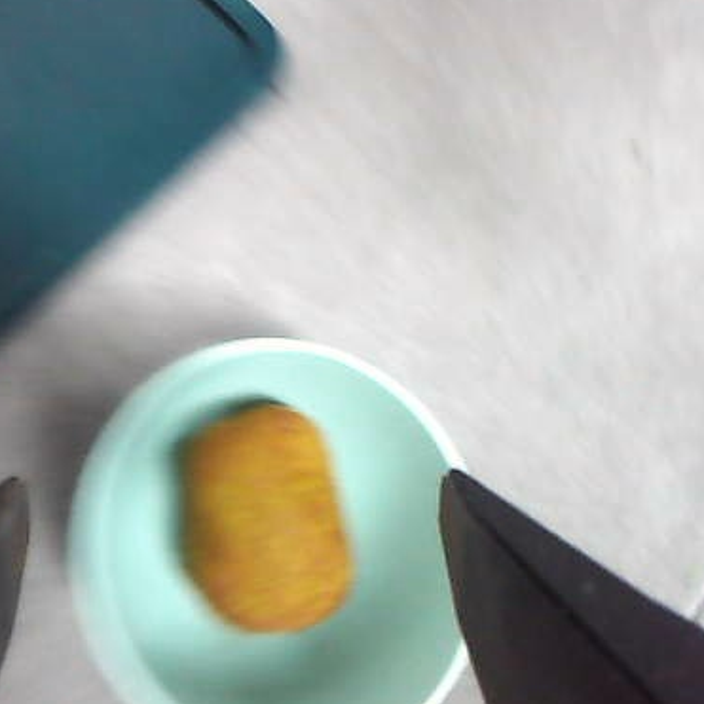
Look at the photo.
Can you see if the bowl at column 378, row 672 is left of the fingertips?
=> no
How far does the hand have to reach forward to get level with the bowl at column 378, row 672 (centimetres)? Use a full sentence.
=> The approach depth from the fingertips to the bowl at column 378, row 672 is about 10.8 centimetres.
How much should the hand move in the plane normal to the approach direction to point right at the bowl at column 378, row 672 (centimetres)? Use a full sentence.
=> The alignment correction needed for the bowl at column 378, row 672 in the tool frame is 4.3 centimetres right and 13.6 centimetres down.
